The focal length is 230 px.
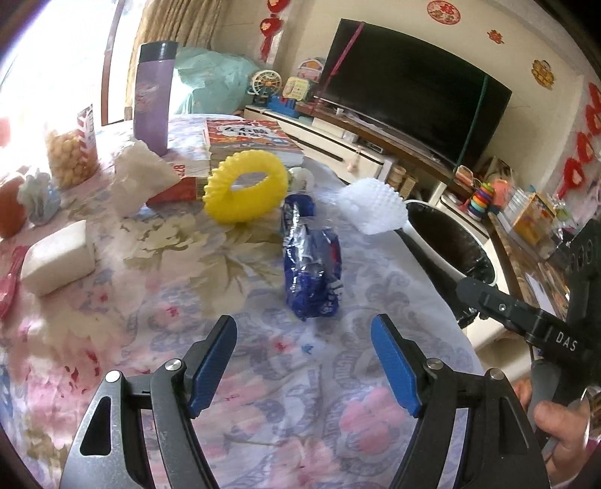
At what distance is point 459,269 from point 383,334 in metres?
0.372

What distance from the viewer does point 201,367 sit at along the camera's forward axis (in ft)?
0.230

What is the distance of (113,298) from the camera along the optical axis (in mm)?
131

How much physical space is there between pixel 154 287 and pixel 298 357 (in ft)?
0.397

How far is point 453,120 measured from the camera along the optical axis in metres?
0.979

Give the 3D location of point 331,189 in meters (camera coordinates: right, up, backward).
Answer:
(0.040, 0.102, -0.335)

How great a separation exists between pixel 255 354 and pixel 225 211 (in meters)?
0.132

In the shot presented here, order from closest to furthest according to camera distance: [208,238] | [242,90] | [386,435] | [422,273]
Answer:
[386,435] → [208,238] → [422,273] → [242,90]

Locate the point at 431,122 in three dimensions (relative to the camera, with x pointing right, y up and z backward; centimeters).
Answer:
(77.5, 82.3, -107.0)

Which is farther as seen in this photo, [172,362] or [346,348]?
[346,348]

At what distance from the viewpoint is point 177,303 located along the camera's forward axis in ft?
0.492

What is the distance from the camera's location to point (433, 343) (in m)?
0.186

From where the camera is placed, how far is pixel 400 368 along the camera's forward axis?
0.247 feet

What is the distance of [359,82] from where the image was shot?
45.90 inches

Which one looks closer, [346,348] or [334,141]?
[346,348]

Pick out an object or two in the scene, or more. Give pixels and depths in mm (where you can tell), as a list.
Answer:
- book (248,147)
- white block (58,256)
- crumpled blue wrapper (312,263): 159 mm
- white foam net (372,209)
- black-lined trash bin (447,241): 386 mm
- flowered tablecloth (195,263): 179 mm

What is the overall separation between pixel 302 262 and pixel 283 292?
0.130 feet

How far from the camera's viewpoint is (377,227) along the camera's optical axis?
0.240 m
